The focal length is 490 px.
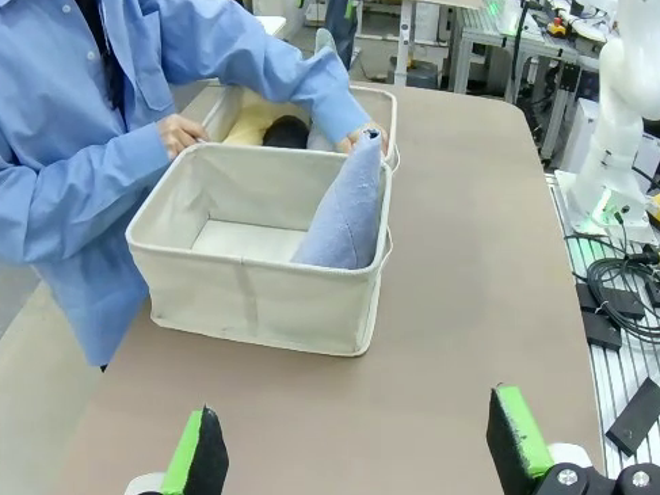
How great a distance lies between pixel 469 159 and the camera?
914mm

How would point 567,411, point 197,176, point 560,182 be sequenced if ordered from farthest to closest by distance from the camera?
point 560,182, point 197,176, point 567,411

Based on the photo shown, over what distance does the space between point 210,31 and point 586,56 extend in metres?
2.065

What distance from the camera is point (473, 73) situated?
3319 millimetres

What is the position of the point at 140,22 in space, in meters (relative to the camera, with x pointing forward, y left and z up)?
(0.653, 0.282, 0.345)

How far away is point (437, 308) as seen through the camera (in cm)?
63.2

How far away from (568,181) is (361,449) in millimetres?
937

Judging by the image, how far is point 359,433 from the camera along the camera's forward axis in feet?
1.633

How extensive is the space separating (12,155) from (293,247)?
409 mm

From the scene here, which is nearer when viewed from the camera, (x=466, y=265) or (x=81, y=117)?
(x=81, y=117)

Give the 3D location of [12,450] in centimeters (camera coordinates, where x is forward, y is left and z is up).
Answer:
(124.6, 101.3, -64.5)

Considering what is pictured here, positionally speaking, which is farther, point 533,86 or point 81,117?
point 533,86

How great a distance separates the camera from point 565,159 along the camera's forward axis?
2.389m

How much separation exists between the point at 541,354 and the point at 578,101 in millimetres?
2140

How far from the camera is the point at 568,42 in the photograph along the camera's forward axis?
2.178m

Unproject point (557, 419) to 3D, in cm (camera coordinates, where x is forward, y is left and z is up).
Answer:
(51.0, -27.0, -19.8)

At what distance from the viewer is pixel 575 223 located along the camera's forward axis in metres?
1.015

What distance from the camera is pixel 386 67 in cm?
385.4

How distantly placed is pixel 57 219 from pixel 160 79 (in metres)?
0.298

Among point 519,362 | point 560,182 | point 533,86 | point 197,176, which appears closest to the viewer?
point 519,362

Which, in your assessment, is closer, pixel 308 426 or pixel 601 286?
pixel 308 426

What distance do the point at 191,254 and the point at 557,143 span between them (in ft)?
8.680

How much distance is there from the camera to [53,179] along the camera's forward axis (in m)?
0.543
